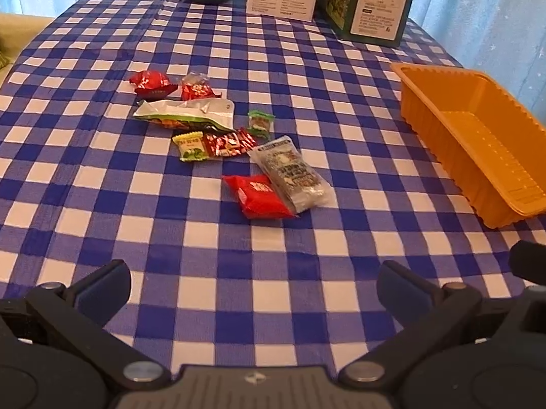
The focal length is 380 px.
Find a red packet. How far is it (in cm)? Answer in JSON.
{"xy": [260, 197], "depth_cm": 31.9}
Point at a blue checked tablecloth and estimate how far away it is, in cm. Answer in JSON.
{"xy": [62, 175], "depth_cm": 33.6}
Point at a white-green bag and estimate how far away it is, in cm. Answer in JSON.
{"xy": [186, 112], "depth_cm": 40.2}
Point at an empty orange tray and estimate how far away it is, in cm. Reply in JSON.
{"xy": [492, 140], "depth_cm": 49.1}
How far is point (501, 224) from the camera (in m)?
0.34
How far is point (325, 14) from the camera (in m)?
0.73
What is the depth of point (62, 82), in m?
0.45
